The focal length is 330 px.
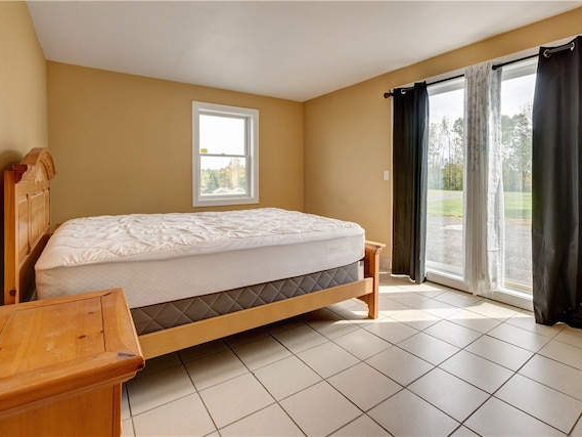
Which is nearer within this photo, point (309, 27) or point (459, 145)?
point (309, 27)

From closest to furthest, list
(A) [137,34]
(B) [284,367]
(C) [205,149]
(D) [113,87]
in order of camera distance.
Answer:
(B) [284,367] < (A) [137,34] < (D) [113,87] < (C) [205,149]

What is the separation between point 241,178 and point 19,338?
3968 millimetres

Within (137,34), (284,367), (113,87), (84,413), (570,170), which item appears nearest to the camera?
(84,413)

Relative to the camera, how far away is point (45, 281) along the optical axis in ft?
4.86

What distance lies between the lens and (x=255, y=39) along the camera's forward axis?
9.73 ft

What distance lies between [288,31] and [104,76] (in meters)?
2.29

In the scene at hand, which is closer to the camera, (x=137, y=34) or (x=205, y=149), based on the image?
(x=137, y=34)

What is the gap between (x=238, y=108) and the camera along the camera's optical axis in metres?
4.62

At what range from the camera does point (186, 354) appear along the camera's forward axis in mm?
2128

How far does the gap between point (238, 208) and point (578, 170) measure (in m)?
3.79

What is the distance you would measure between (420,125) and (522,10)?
1.23m

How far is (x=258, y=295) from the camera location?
206cm

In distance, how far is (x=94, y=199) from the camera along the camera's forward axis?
3.81 m

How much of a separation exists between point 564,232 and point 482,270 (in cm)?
74

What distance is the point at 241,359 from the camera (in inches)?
80.5

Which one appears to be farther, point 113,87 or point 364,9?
point 113,87

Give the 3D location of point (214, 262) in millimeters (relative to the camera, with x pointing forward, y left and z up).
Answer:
(1876, 433, -250)

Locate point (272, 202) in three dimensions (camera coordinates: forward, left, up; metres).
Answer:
(5.09, 0.28, 0.25)

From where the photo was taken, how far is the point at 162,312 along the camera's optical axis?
1.74 metres

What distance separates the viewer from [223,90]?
14.8 feet

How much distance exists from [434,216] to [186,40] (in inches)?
119

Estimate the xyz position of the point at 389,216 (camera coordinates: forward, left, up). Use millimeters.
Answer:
(3930, -1199, 24)
